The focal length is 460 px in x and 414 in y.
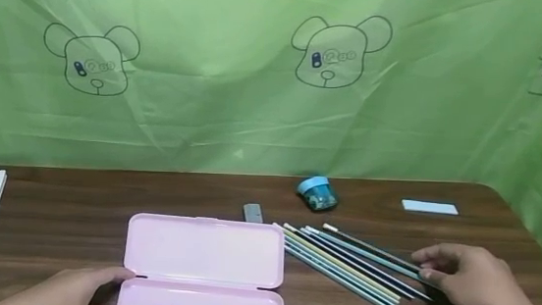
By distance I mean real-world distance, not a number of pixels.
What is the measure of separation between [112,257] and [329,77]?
398mm

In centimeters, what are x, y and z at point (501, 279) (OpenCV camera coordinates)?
(24.0, 15.4, 57.6)

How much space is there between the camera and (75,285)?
43.5cm

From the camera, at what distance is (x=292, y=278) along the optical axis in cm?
62.2

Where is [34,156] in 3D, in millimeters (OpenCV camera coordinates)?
(-374, 5, 673)

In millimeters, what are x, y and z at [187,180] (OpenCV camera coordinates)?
(-133, 51, 743)

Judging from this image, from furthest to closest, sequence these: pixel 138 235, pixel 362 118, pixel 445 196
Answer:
1. pixel 445 196
2. pixel 362 118
3. pixel 138 235

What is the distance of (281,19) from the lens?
58.7 cm

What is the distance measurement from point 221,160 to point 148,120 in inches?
5.94

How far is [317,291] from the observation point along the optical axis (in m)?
0.619

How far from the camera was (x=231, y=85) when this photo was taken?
2.091ft

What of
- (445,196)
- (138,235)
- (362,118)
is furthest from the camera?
(445,196)

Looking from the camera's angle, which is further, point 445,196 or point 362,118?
point 445,196

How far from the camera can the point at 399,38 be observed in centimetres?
64.2

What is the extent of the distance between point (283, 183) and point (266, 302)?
26.4cm

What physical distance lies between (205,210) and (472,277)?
1.099ft

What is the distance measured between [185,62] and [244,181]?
26.5cm

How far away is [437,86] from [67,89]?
50.4 centimetres

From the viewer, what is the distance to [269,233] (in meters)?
0.609

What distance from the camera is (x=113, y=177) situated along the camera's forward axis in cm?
71.4

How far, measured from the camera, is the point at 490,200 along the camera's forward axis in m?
0.833

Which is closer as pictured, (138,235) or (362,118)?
(138,235)

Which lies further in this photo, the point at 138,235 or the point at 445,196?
the point at 445,196
